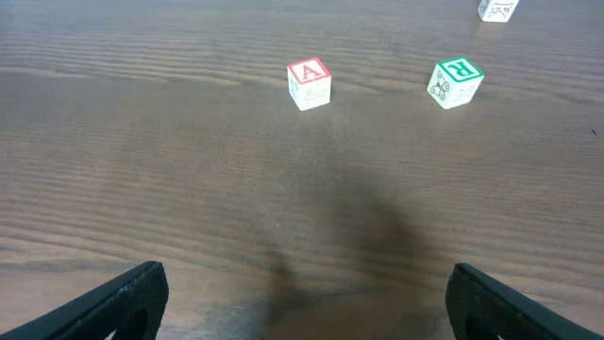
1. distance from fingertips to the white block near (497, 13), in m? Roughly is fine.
around 0.40m
